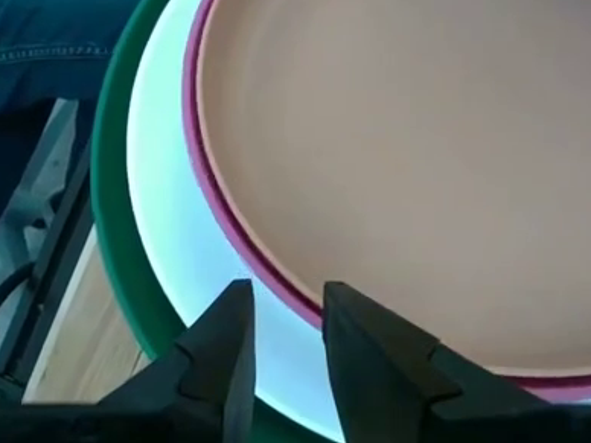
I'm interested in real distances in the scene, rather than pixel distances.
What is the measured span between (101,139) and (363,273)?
11.4 cm

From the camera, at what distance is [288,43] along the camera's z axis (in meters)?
0.186

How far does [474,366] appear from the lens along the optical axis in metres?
0.071

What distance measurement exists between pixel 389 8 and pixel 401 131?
1.97 inches

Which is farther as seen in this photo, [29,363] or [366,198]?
[29,363]

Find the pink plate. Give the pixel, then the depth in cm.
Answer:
(236, 233), 14.9 cm

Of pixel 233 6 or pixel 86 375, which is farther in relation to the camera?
pixel 86 375

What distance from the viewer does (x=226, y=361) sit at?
6.8 centimetres

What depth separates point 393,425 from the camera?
0.235 feet

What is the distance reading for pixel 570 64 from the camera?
0.626 feet

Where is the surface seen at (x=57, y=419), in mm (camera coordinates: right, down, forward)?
(-17, 14, 33)

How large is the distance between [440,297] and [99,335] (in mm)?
148

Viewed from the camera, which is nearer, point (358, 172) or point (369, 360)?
point (369, 360)

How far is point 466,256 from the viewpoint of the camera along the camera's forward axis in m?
0.174

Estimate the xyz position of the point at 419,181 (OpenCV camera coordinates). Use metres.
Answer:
(0.044, -0.014, 0.184)

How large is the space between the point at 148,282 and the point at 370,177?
91 mm

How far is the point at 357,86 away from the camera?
19.0 cm

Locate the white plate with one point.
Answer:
[169, 172]

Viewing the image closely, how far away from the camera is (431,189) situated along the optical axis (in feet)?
0.600
